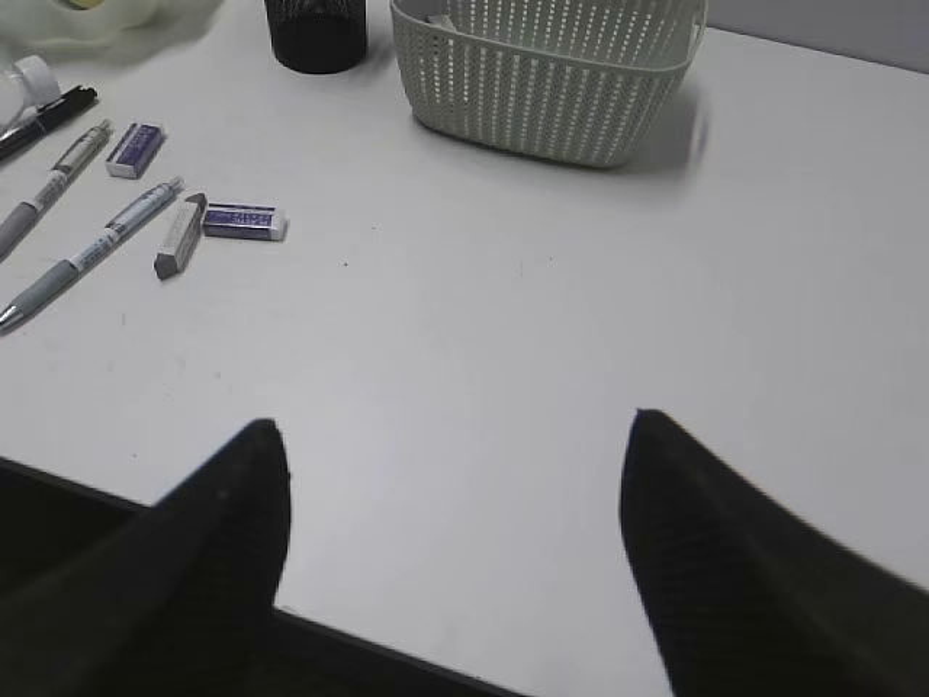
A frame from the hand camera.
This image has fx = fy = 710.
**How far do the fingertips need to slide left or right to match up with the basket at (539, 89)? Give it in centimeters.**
My estimate is 5.8 cm right.

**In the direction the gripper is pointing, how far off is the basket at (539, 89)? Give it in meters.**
That'd be 0.381 m.

